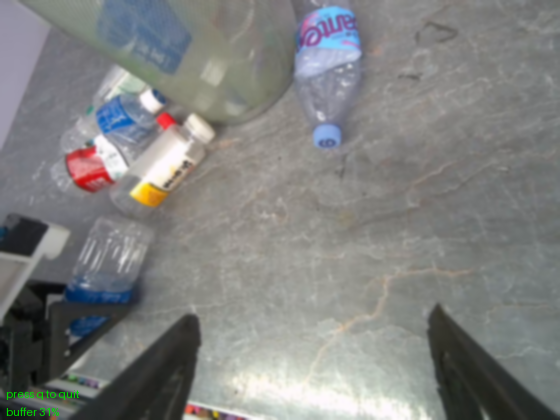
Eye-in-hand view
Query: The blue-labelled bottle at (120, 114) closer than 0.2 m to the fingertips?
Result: No
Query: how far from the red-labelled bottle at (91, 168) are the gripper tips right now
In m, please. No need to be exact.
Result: 0.42 m
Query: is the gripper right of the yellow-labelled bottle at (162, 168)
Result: Yes
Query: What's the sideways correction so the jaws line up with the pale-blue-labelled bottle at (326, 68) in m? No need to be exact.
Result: Right 0.02 m
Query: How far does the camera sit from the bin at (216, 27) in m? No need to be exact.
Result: 0.26 m
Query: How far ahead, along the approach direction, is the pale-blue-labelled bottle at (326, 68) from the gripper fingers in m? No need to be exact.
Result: 0.28 m
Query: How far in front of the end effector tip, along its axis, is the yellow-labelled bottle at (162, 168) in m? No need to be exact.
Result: 0.26 m
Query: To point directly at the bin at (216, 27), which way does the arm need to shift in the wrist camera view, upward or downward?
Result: Up
